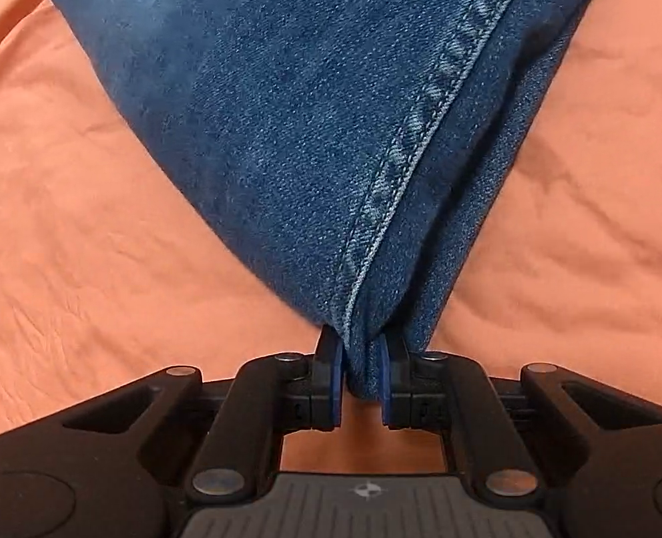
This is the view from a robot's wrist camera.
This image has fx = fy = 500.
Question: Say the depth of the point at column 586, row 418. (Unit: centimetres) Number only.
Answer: 7.3

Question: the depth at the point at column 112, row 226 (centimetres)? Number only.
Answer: 19.6

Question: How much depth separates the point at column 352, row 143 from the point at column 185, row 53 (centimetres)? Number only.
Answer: 2.8

